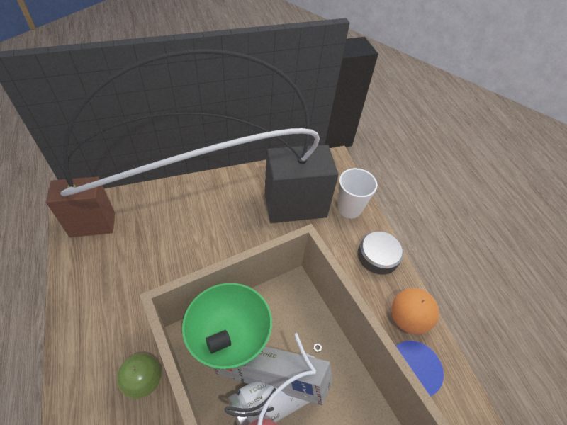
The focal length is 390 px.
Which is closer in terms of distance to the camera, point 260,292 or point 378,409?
point 378,409

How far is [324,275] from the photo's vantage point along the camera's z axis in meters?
0.676

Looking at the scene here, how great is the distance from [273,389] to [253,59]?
1.660ft

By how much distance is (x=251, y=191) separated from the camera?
873 millimetres

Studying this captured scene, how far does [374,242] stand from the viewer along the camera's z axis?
772 mm

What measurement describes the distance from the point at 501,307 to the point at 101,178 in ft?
5.257

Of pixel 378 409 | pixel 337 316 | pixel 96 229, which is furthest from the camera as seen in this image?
pixel 96 229

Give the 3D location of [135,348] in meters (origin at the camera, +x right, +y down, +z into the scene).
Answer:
(-0.248, 0.227, 0.654)

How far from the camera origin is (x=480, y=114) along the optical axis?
95.60 inches

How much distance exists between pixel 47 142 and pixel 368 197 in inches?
27.56

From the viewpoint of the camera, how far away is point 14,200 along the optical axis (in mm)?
1805

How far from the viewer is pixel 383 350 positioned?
574 millimetres

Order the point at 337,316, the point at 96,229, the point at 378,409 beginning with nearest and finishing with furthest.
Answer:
the point at 378,409 < the point at 337,316 < the point at 96,229

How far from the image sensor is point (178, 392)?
509mm

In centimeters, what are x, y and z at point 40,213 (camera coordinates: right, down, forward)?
(-110.1, 0.5, 177.3)

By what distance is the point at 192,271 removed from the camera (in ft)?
2.447

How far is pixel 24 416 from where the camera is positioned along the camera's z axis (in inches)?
50.98

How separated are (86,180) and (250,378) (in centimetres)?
45.3

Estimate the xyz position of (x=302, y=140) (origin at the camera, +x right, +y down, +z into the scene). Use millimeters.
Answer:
(53, -202, 1098)

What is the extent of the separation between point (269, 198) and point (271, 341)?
27.5cm

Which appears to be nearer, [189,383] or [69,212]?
[189,383]

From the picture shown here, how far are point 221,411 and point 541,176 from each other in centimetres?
220.1
